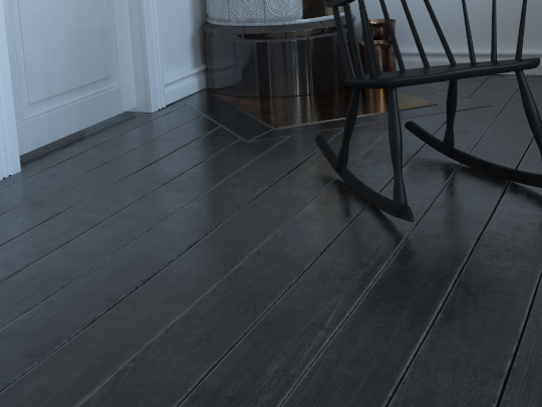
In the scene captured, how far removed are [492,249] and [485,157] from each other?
818mm

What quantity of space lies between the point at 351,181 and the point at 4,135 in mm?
1224

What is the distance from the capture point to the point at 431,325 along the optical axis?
192 centimetres

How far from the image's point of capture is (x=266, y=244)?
93.6 inches

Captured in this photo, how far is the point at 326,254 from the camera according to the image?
229 centimetres

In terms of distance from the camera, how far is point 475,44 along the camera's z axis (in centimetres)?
435

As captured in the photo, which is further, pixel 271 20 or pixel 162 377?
pixel 271 20

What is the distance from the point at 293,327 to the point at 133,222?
0.81 metres

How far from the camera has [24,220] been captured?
2639 mm

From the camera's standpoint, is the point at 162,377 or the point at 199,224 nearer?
the point at 162,377

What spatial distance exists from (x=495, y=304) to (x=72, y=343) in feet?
2.96

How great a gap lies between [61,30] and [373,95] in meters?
1.45

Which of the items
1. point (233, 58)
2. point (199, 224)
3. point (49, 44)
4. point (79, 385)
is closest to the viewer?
point (79, 385)

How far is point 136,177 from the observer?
3007 millimetres

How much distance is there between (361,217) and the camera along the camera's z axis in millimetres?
2534

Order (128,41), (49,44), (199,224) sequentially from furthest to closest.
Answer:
(128,41) > (49,44) > (199,224)

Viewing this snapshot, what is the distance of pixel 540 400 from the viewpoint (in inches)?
64.3

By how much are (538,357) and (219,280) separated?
0.75 metres

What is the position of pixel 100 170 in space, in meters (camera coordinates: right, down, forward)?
(-0.60, -0.11, 3.11)

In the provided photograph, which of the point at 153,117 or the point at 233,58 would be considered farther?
the point at 233,58

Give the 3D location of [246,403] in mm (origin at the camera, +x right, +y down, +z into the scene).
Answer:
(-47, 352, 1657)

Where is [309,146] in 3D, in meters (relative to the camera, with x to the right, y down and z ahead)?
(0.14, -0.21, 3.27)

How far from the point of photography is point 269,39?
4.02 m
